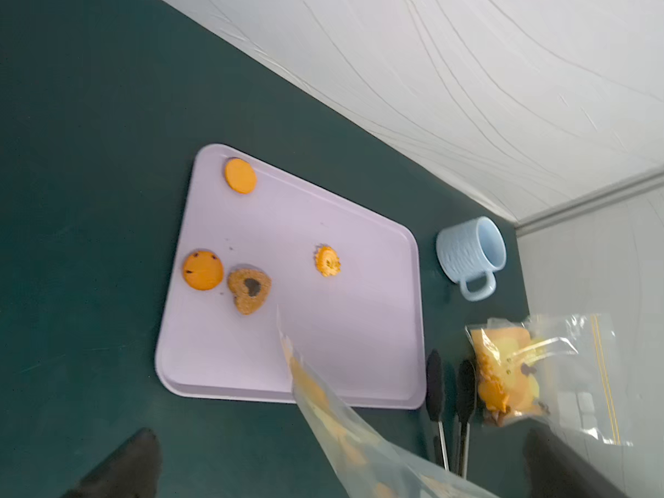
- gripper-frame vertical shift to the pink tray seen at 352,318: down by 8.9 inches
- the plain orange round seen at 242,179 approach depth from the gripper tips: 14.8 inches
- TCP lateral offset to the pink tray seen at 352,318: right by 0.6 inches
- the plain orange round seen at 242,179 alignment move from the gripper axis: left by 4.7 inches, down by 2.0 inches
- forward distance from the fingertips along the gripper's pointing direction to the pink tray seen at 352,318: 13.6 inches
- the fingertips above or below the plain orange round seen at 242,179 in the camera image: below
